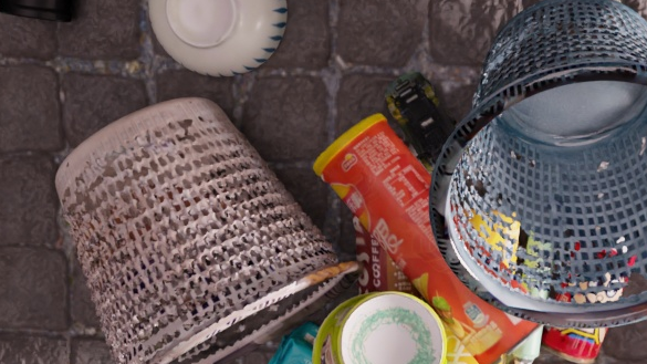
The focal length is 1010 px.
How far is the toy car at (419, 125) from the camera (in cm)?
87.5
